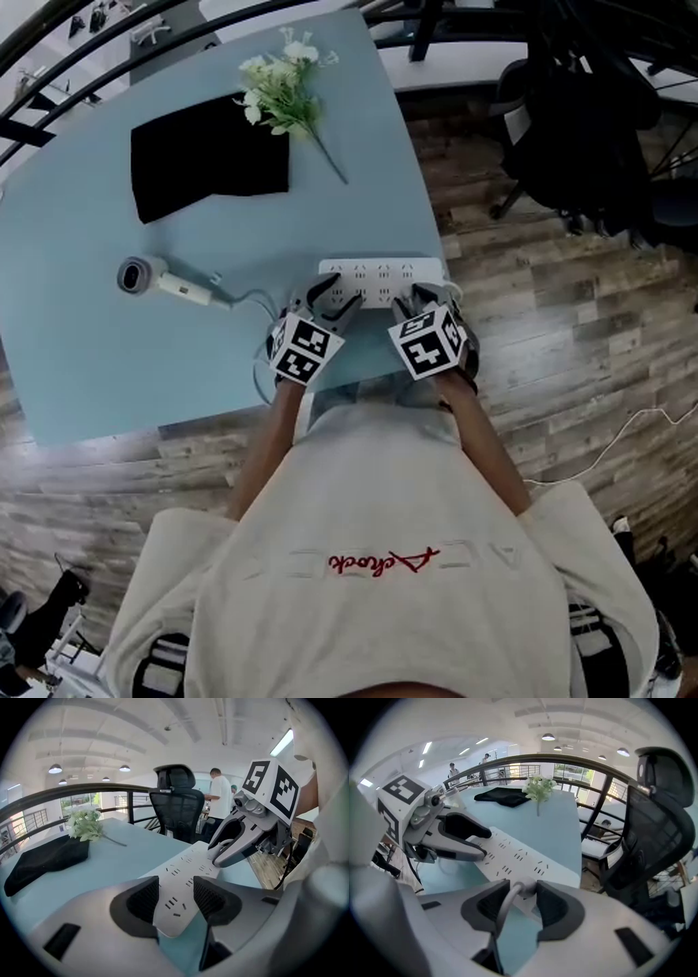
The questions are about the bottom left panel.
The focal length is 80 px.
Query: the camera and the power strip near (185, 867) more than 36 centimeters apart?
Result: No
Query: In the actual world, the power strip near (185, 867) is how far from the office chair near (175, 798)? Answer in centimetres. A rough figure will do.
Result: My estimate is 54 centimeters.
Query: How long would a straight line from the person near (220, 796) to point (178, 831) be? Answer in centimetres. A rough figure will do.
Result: Close to 81 centimeters.
